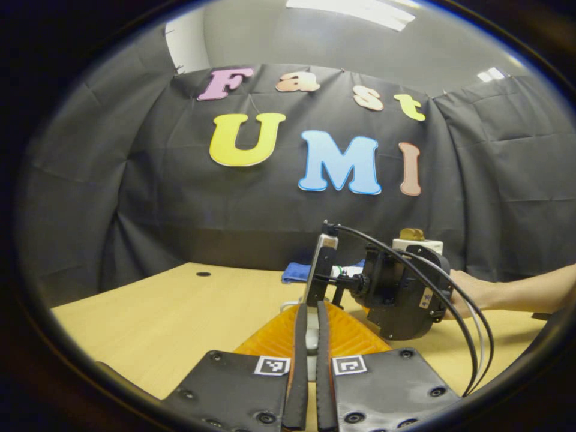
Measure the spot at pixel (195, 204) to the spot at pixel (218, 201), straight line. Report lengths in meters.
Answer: My estimate is 0.107 meters.
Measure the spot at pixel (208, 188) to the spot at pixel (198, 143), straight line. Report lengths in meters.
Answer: My estimate is 0.264 meters.
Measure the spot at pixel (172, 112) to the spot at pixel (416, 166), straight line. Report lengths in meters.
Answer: My estimate is 1.378 meters.
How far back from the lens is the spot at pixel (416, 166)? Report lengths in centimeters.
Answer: Looks like 79.2 centimeters.
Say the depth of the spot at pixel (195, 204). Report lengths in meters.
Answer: Around 0.770 meters.
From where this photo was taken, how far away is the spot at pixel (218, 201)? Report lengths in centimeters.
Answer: 77.4 centimeters.
